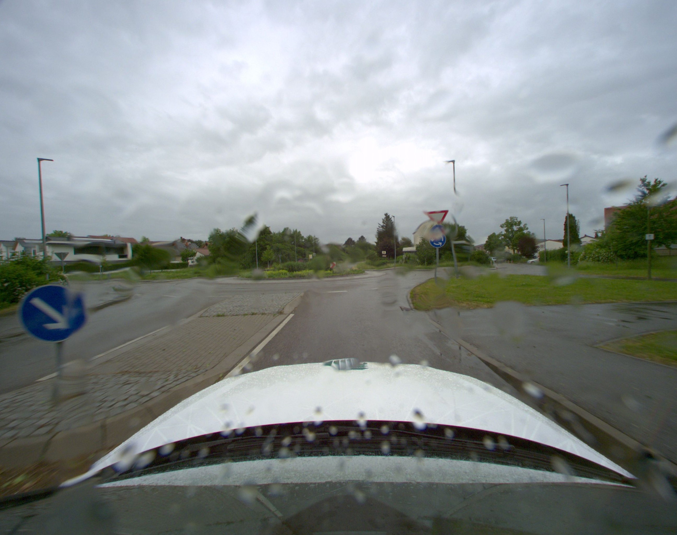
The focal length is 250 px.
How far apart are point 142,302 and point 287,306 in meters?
5.72

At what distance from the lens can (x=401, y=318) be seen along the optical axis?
7.14 meters

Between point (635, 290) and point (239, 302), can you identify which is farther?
point (635, 290)

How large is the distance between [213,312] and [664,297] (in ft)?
49.9

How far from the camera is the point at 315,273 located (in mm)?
21634

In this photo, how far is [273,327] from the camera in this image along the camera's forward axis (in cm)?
622

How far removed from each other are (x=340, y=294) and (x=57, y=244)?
6813 cm

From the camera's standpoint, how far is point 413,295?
10.5 m

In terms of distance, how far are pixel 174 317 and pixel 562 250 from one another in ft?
159

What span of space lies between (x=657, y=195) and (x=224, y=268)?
60.1 m

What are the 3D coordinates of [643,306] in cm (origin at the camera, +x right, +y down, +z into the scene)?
(883, 117, 744)

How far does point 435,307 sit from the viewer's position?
27.6 feet

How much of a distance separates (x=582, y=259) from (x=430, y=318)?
34822mm

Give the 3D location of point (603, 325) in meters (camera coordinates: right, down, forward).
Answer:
(5.73, 1.30, 5.58)

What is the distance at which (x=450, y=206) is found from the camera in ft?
29.9

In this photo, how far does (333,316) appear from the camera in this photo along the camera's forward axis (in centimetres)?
736

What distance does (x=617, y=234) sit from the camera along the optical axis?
2308cm

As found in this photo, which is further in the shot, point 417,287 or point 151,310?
point 417,287

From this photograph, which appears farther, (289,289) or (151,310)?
(289,289)

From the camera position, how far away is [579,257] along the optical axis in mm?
30353

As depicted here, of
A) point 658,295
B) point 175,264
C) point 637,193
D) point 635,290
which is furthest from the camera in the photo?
point 175,264

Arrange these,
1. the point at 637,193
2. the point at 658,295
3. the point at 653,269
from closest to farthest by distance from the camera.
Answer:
the point at 658,295 < the point at 653,269 < the point at 637,193

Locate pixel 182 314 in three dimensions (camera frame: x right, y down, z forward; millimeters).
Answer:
(-5264, 1578, 8324)
